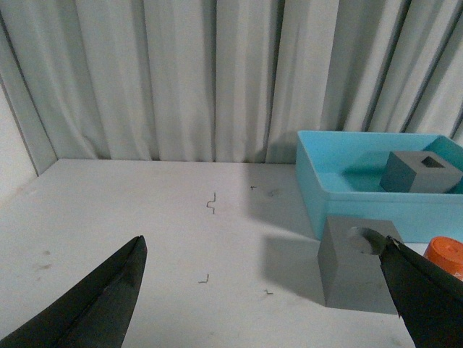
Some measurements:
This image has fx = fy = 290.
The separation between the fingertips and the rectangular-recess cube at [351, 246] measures 29 centimeters.
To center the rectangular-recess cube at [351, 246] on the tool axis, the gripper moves 14 centimeters to the right and 18 centimeters down.
